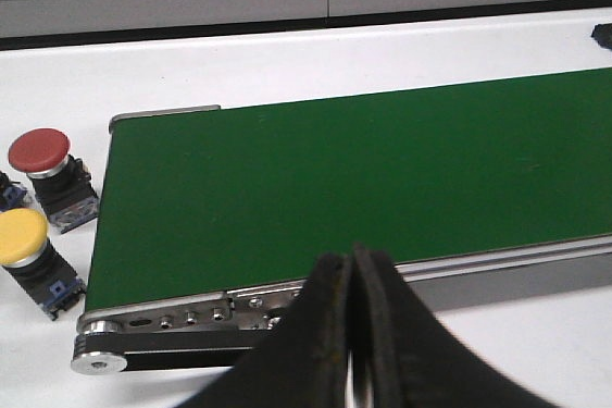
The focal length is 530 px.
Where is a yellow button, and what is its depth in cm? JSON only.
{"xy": [23, 226], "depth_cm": 32.1}
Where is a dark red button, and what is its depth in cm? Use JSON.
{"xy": [39, 150], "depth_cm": 36.0}
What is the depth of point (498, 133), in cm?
38.7
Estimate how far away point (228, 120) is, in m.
0.390
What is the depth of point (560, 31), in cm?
58.3
